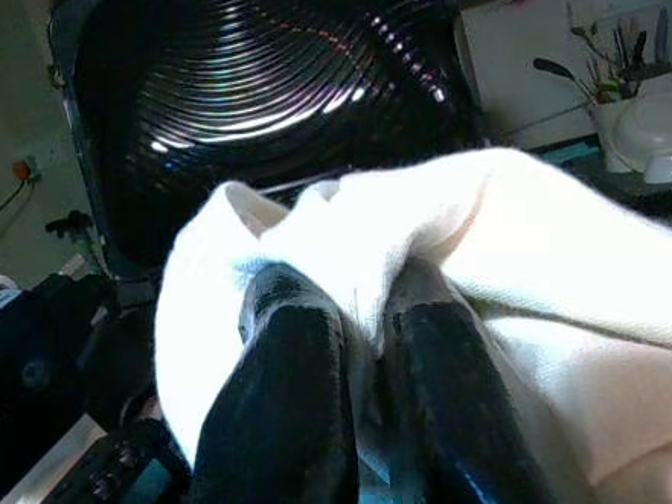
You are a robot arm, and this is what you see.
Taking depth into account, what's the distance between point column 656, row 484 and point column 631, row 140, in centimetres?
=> 103.6 centimetres
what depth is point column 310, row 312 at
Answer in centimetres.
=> 7.2 centimetres
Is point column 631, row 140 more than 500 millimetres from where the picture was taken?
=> Yes
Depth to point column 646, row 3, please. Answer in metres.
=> 1.038 metres
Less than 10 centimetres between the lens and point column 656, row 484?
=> Yes
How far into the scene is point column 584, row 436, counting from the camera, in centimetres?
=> 8.0 centimetres
